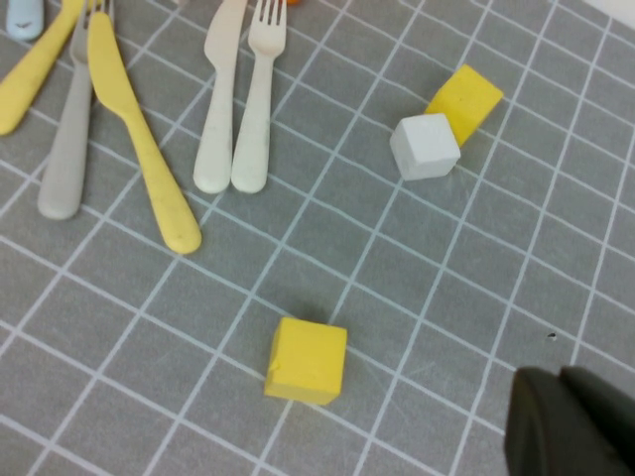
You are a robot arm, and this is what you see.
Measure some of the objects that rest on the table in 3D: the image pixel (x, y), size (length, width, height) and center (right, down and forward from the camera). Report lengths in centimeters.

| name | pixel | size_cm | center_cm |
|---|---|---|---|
| yellow cube | [307, 361] | [3.8, 3.7, 3.7] | [-0.9, 6.9, 32.7] |
| white cube | [423, 146] | [3.8, 3.5, 3.0] | [7.0, -5.8, 41.1] |
| yellow cube | [466, 99] | [4.1, 3.6, 3.6] | [9.8, -8.8, 42.8] |

